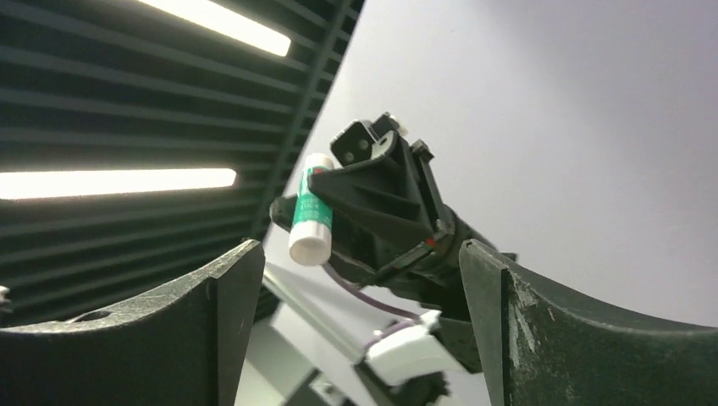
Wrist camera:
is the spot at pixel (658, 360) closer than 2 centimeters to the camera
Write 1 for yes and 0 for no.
0

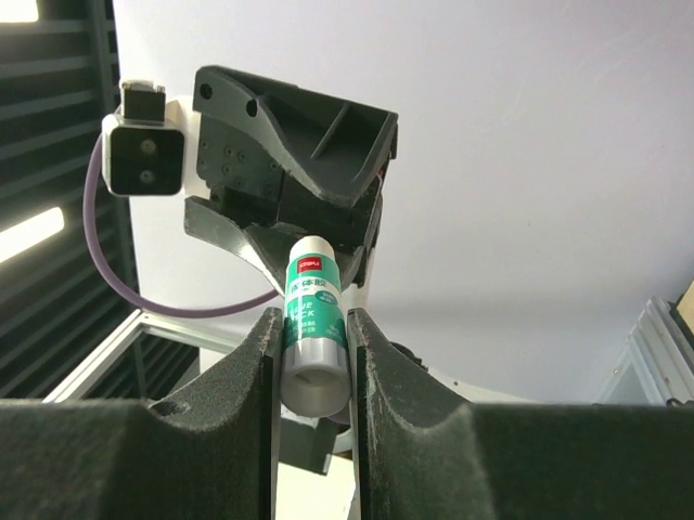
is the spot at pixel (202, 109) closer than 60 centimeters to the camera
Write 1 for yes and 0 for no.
1

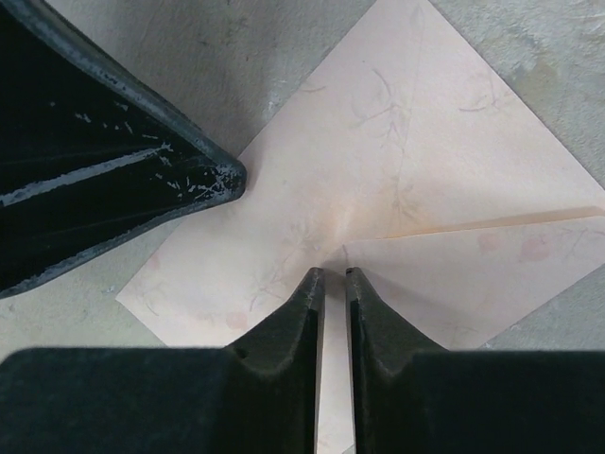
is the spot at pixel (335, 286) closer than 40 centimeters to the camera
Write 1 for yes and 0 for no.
1

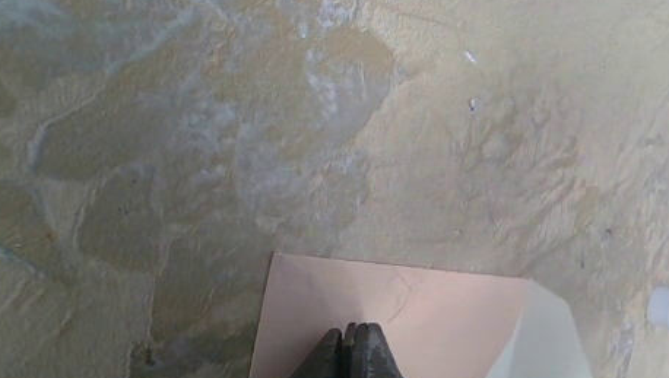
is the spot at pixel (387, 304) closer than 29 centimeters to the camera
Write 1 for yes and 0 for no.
1

